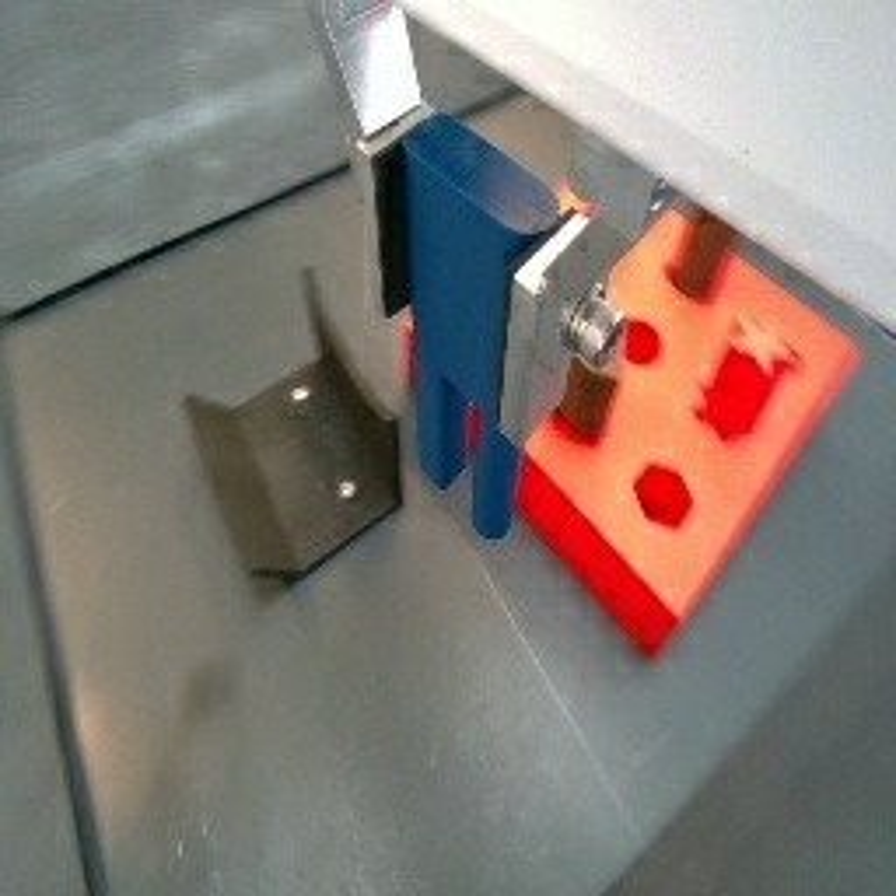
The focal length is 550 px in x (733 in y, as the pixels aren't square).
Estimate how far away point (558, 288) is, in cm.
11.0
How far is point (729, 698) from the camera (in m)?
0.325
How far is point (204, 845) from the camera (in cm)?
28.8
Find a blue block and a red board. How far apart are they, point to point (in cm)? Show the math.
Blue block: pixel (474, 211), depth ≈ 11.5 cm
Red board: pixel (719, 393), depth ≈ 33.6 cm
Offset in the image plane ≈ 16.7 cm
Depth offset = 33.6 - 11.5 = 22.1 cm
Total distance = √(offset in the image plane² + depth offset²) = √(16.7² + 22.1²) = 27.7 cm
